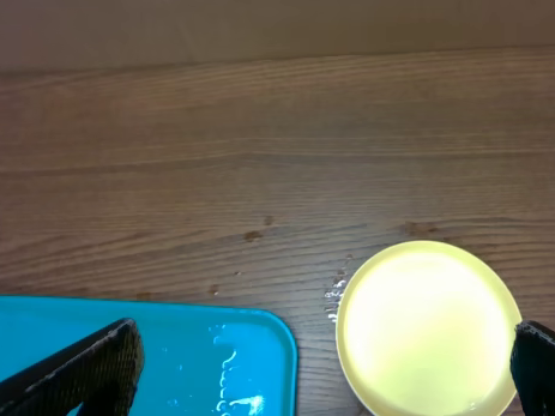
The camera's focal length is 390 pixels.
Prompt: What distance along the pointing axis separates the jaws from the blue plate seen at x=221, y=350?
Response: 23.5 cm

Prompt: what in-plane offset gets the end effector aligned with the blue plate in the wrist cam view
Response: left 11.2 cm, down 24.7 cm

